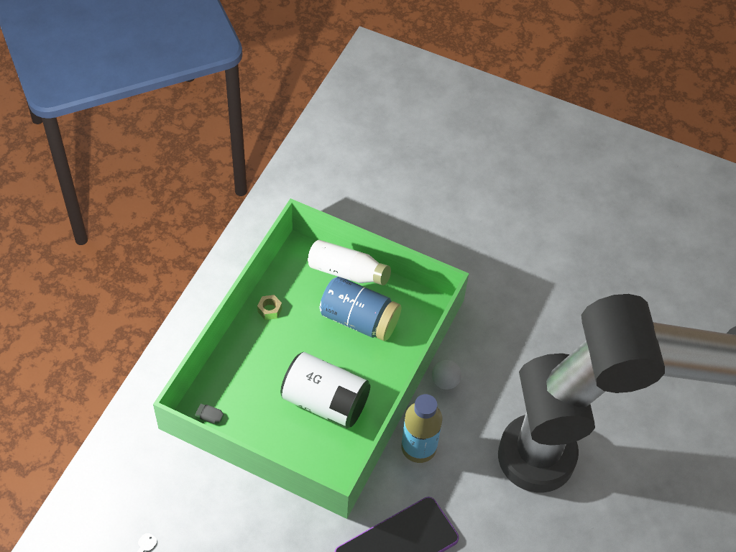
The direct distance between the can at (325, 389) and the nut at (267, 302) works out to 21 centimeters.
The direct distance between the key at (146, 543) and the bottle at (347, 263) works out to 49 centimeters.
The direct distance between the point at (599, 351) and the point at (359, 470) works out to 38 centimeters.
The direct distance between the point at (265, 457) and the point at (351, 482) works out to 12 centimeters.
